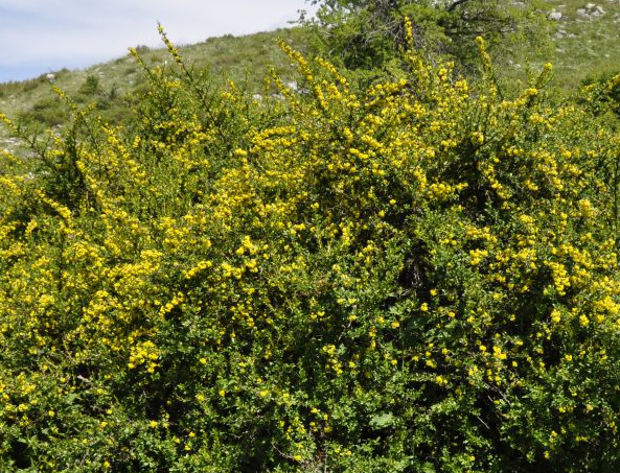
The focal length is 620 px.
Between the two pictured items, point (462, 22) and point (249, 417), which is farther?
point (462, 22)

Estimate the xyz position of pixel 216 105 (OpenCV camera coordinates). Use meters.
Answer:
(-1.24, -1.76, 8.87)

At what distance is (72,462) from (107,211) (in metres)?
2.88

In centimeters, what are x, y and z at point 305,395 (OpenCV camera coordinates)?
(-2, 114, 441)

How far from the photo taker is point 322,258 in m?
4.89

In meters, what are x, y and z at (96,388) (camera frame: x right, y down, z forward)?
(-1.60, 1.16, 4.80)

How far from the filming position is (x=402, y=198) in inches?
213

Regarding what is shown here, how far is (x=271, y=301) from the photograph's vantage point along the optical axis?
495cm

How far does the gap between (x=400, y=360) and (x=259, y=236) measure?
160 centimetres

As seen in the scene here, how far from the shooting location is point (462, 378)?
4.48 meters

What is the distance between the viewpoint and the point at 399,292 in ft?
15.9

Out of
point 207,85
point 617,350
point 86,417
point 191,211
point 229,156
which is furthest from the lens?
point 207,85

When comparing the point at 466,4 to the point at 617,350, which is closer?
the point at 617,350

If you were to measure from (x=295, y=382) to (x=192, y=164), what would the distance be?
3.52 m

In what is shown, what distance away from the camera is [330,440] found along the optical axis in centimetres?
438

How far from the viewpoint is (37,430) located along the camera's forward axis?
16.2ft

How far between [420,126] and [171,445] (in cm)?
357

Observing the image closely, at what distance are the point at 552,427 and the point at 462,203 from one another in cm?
225

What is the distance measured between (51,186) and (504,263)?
20.5 ft

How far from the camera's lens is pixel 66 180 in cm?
844

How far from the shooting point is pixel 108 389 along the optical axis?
191 inches

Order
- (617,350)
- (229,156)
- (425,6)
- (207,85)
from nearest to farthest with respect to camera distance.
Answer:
(617,350)
(229,156)
(207,85)
(425,6)

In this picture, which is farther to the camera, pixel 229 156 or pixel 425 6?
pixel 425 6
